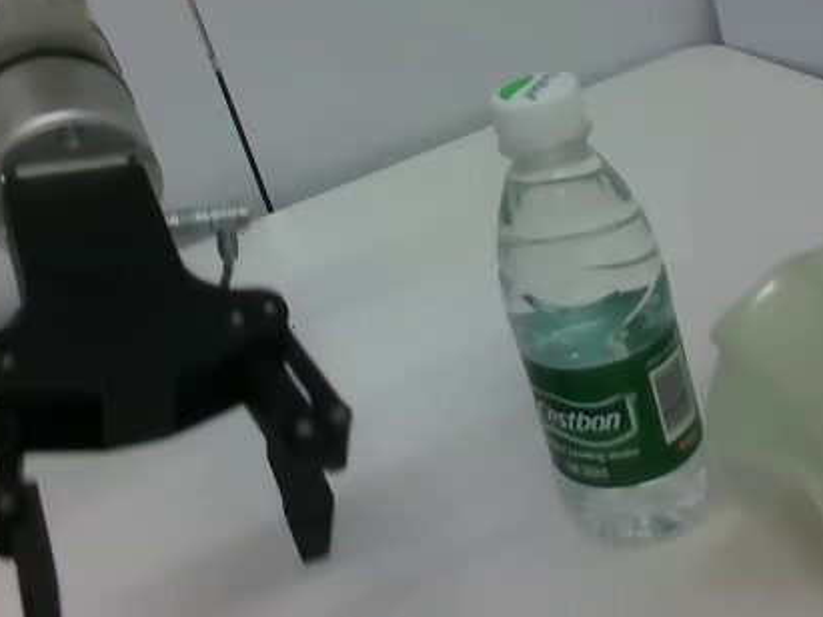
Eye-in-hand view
Q1. Please tell me how long the bottle located at column 601, row 329 is. [mm] A rough figure will do. Answer in a sentence.
A1. Measured along its longest side, the bottle located at column 601, row 329 is about 180 millimeters.

Q2. Ignore everything else; how wide is the bottle located at column 601, row 329? [mm] A rough figure will do. Answer in a sentence.
A2. The width of the bottle located at column 601, row 329 is 58 millimeters.

Q3. How far does the camera sit from the bottle located at column 601, row 329? [mm] A rough figure will do. Answer in a sentence.
A3. The camera sees the bottle located at column 601, row 329 at a depth of 420 millimeters.

